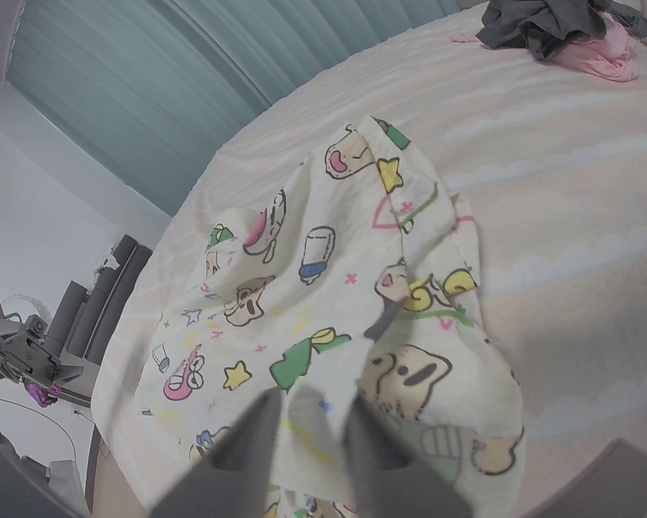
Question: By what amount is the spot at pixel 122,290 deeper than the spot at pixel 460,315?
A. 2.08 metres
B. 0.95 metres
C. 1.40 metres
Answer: C

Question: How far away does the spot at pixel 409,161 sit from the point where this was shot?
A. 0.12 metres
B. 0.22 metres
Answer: A

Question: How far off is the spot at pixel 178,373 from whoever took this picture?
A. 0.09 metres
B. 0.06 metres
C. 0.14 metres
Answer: C

